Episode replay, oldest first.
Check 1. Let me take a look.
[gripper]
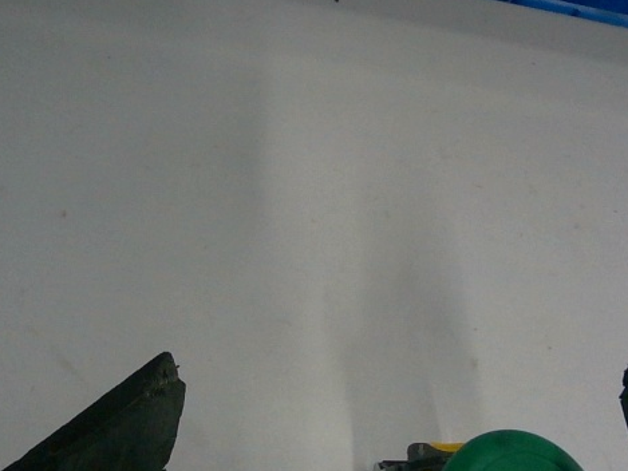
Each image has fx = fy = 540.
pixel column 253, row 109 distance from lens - 227 mm
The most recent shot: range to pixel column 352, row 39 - 260 mm
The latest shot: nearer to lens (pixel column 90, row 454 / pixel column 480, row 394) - Pixel column 90, row 454
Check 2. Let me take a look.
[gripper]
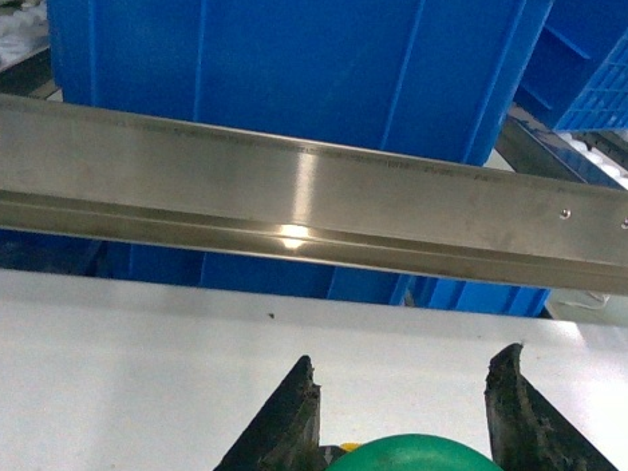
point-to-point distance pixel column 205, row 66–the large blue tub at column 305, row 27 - 68 mm
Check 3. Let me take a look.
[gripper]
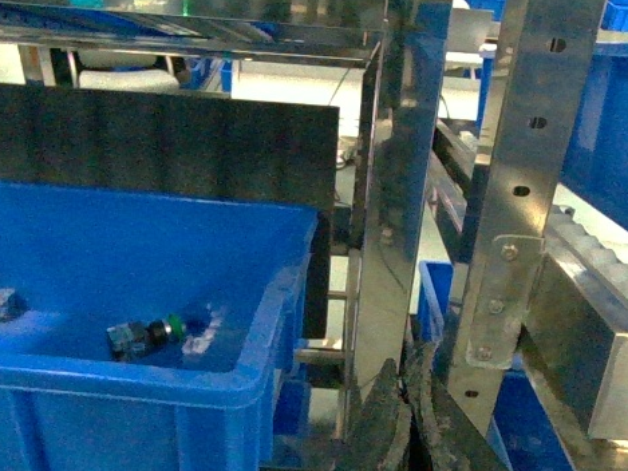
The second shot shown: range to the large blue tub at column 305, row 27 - 340 mm
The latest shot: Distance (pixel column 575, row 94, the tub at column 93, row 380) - 335 mm
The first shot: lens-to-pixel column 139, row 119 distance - 214 mm
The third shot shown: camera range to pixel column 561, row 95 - 335 mm
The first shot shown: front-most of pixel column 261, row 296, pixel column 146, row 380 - Pixel column 146, row 380
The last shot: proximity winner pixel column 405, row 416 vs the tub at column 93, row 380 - Pixel column 405, row 416
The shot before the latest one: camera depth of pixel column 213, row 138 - 350 mm
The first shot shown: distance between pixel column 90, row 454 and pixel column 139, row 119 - 161 mm
